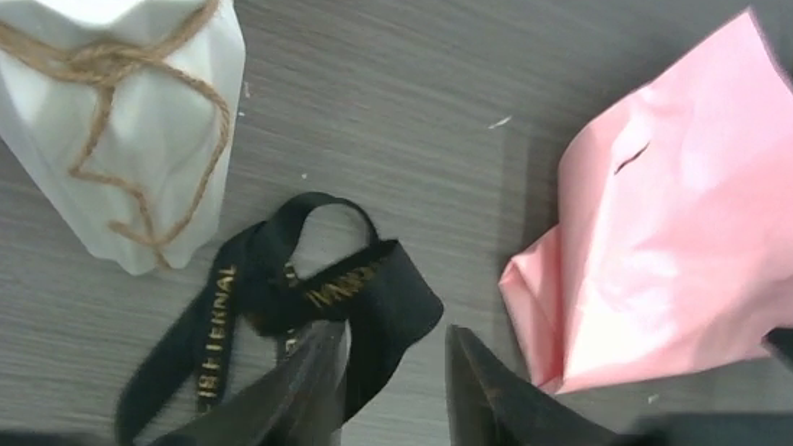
Seen in this image, does the gripper lie right or left of the black ribbon at (x=283, y=303)?
1) right
2) left

1

From the camera's point of view, does the black ribbon at (x=283, y=303) need to move closer or farther to get to the white vase at (x=168, y=133)?
1) farther
2) closer

2

If the white vase at (x=168, y=133) moves to the left, does it get farther from the gripper?
1) No
2) Yes

2

To reach the black ribbon at (x=283, y=303) in this image, which way should the white vase at (x=168, y=133) go vertically?
1) down
2) up

1

